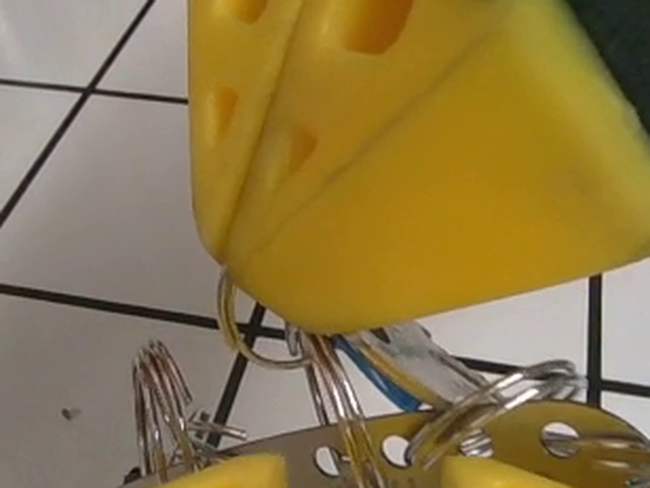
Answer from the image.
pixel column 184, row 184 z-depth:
29.9 cm.
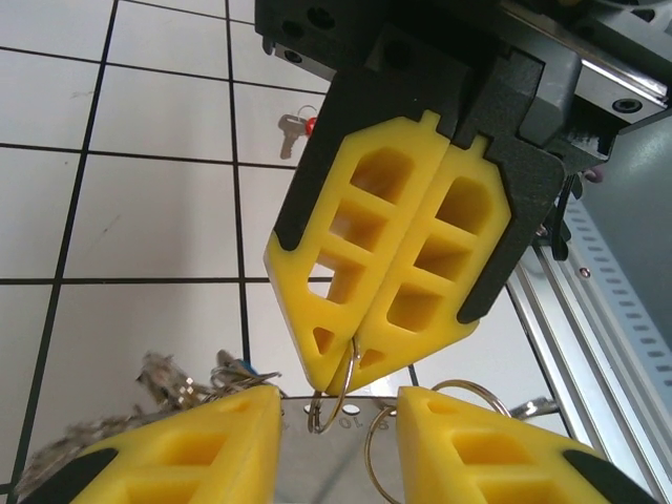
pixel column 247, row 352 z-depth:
23.5 cm.
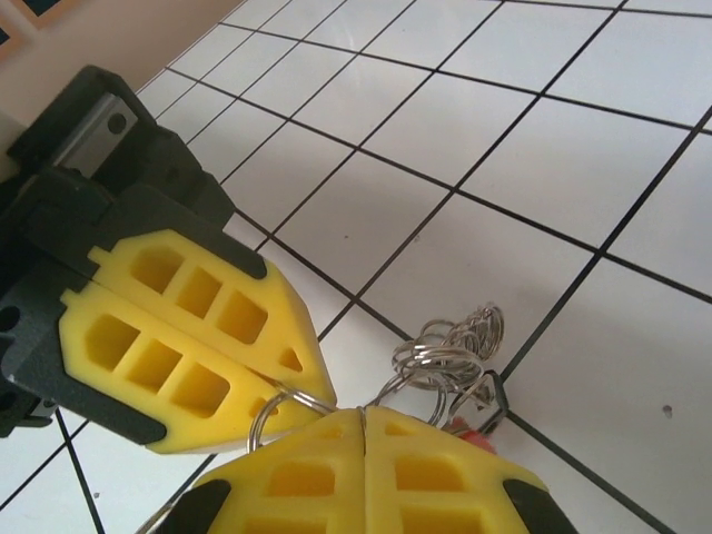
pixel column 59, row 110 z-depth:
12.0 cm.
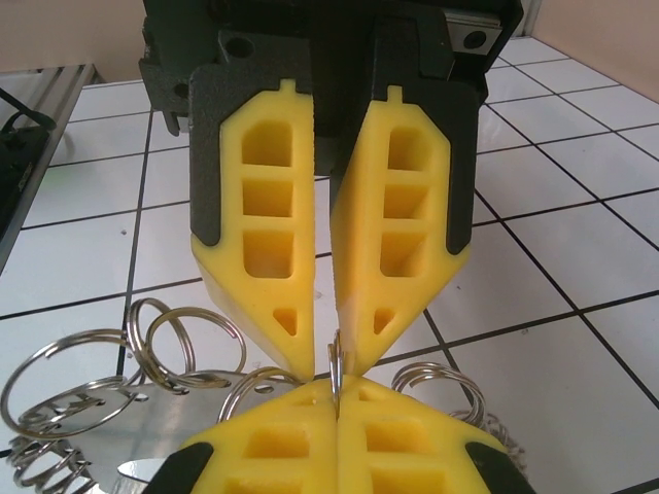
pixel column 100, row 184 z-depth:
39.1 cm.
